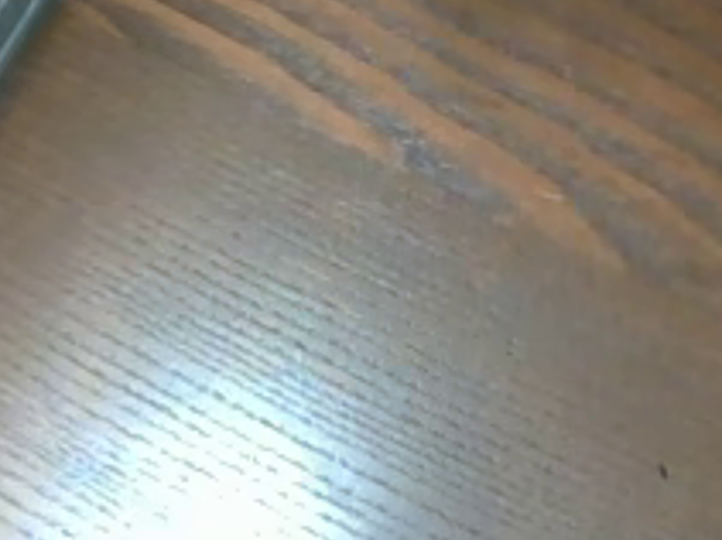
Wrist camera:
**What's the z-distance of pixel (63,398) from the camera?
A) 29 centimetres
B) 55 centimetres**
A

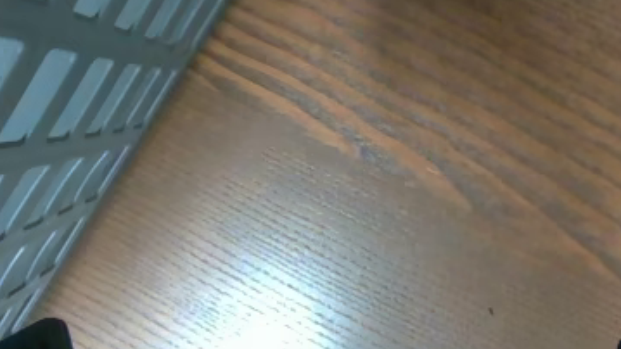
**What's the z-distance of pixel (191,88) from the camera?
A) 17 centimetres
B) 10 centimetres
C) 28 centimetres**
C

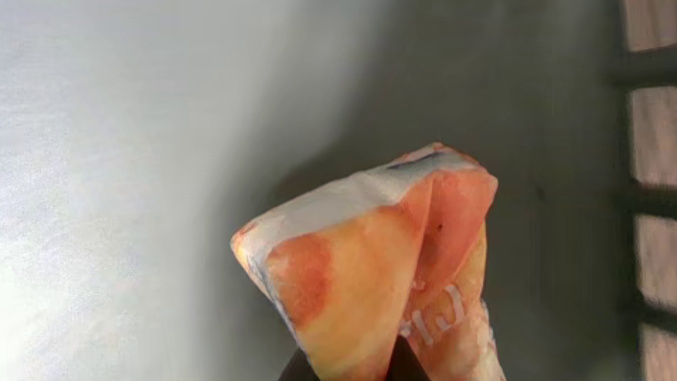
**What's the z-distance of pixel (611,176) from the camera?
A) 13 centimetres
B) 6 centimetres**
A

